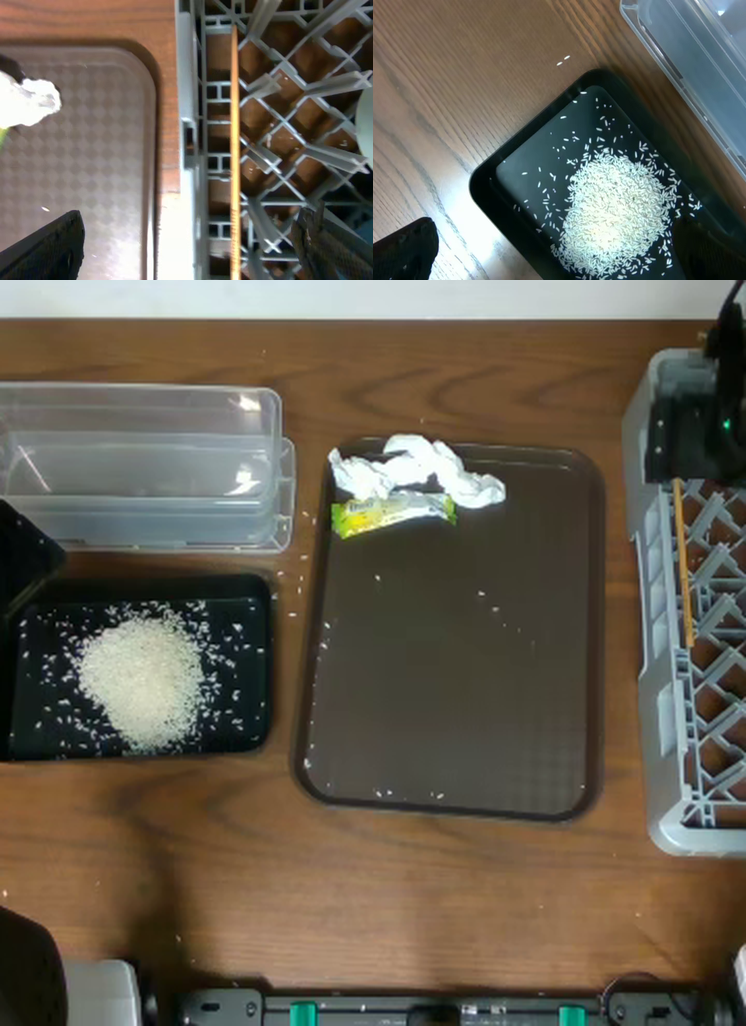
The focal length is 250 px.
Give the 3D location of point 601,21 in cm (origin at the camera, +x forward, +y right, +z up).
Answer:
(27.8, 4.6, 13.1)

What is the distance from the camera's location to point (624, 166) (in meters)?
0.286

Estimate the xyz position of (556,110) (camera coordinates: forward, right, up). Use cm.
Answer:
(28.3, -0.4, 3.3)

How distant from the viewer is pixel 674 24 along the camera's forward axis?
0.892ft

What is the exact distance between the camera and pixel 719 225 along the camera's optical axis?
28.8cm

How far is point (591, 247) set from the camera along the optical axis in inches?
11.49

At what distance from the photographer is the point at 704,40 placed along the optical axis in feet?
0.891

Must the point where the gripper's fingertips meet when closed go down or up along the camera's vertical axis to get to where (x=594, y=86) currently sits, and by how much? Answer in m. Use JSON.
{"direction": "up", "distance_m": 0.094}

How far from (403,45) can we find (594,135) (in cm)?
24.3

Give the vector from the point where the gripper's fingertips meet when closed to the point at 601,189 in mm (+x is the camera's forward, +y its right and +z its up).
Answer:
(192, 51, -23)

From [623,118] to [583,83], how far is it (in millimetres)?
59

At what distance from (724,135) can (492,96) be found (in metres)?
0.263

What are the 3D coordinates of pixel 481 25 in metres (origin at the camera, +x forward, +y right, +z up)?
(0.282, -0.088, 0.129)

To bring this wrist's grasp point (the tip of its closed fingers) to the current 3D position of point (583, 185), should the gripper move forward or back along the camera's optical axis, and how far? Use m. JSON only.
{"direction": "forward", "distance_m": 0.192}

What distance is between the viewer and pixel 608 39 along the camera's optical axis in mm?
279

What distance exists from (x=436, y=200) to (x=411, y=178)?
0.040 metres

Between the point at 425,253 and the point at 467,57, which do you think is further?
the point at 467,57

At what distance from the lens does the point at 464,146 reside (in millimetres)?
290

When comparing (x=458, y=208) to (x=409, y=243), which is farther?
(x=458, y=208)

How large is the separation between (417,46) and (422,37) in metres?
0.012

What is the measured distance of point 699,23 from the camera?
0.889ft

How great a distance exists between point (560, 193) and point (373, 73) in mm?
259

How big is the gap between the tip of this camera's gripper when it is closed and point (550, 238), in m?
0.213

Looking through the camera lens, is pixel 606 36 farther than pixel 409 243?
Yes

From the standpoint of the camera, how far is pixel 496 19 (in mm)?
281
